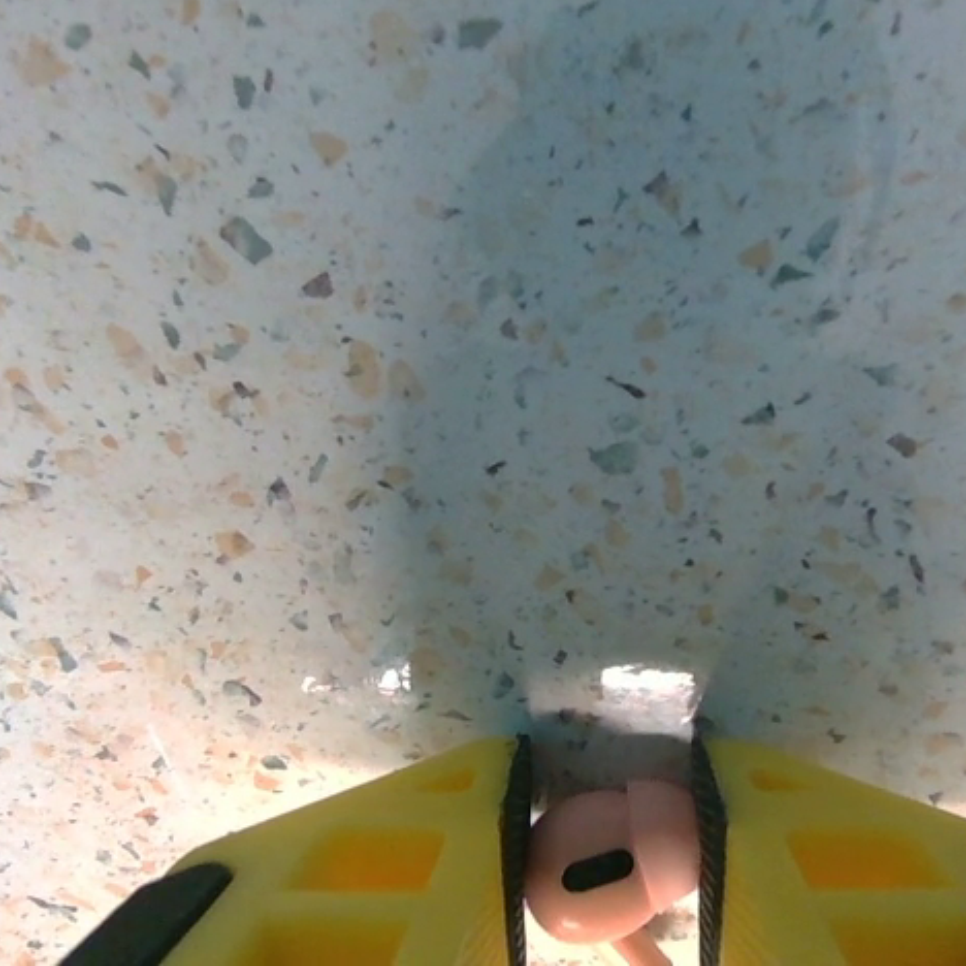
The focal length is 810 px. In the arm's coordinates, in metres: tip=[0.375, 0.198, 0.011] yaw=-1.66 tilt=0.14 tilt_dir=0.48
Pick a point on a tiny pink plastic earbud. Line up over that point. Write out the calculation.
Tiny pink plastic earbud: at (612, 853)
Going straight down, the gripper lands at: (611, 779)
Gap right in the image ≈ 0.000 m
Gap up in the image ≈ -0.003 m
Image right, in the arm's axes = (cos(yaw), sin(yaw)) = (cos(-1.66), sin(-1.66)) = (-0.089, -0.996)
Image up, in the arm's axes = (-sin(yaw), cos(yaw)) = (0.996, -0.089)
Move = gap right · image right + gap up · image up = 0.000 · (-0.089, -0.996) + (-0.003) · (0.996, -0.089) = (-0.003, 0.000) m
Target = tip + move = (0.375, 0.198) + (-0.003, 0.000) = (0.372, 0.198) m
Distance to move = √((-0.003)² + 0.000²) = 0.003 m
Lined up already (within 0.02 m)? 0.003 < 0.02, so yes
